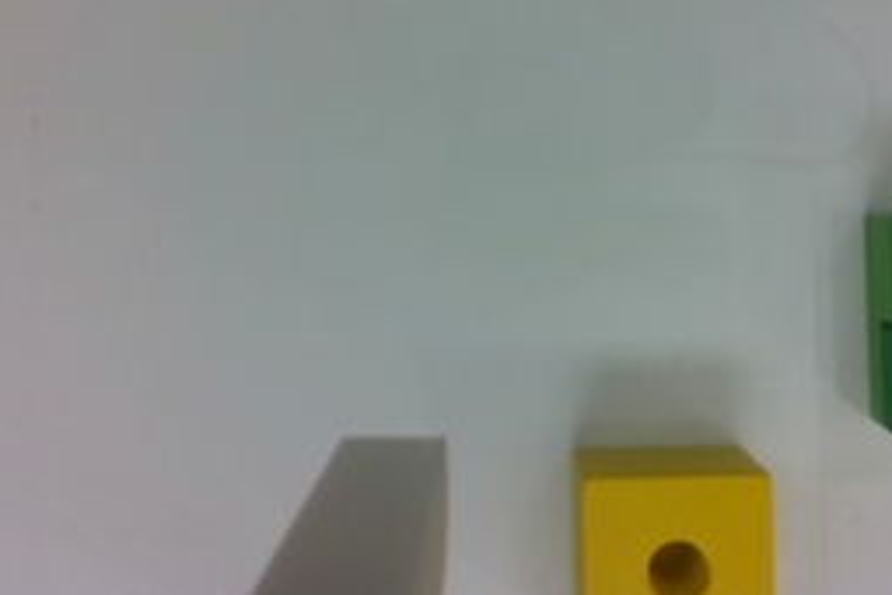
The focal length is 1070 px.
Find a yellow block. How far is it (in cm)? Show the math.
Position in the image: (673, 519)
Edges: (578, 528), (771, 528)
Size in pixels = 771 - 578 = 193 px
True size ≈ 4.7 cm
Depth = focal length · true size / size in pixels = 1070 · 4.7 / 193 = 26.1 cm
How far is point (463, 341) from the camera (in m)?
0.293
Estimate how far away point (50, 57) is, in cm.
29.0
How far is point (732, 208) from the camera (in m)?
0.293
